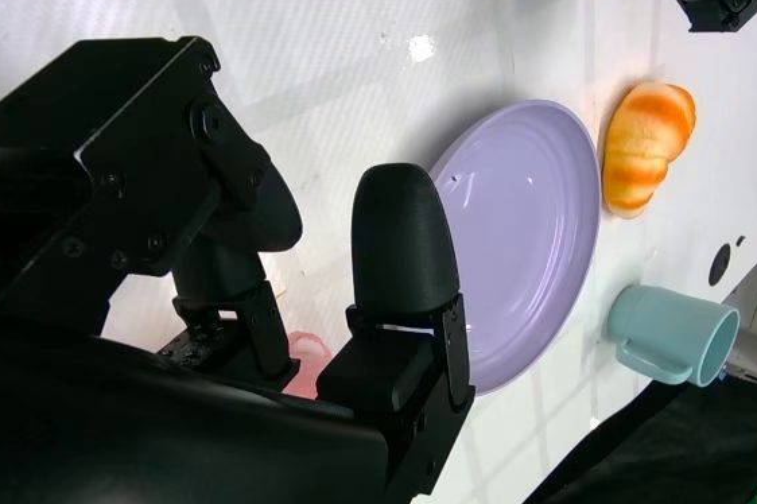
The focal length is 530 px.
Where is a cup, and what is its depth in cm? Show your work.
Location: (672, 337)
Endpoints: (606, 320), (728, 353)
Size in the image = √((728 - 606)² + (353 - 320)²) = 126 px
Physical size ≈ 11.3 cm
Depth = focal length × physical size / size in the image = 530 × 11.3 / 126 = 47.5 cm
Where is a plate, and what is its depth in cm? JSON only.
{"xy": [517, 182], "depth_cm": 35.3}
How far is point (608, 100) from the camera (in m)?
0.399
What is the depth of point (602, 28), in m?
0.367
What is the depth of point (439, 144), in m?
0.309
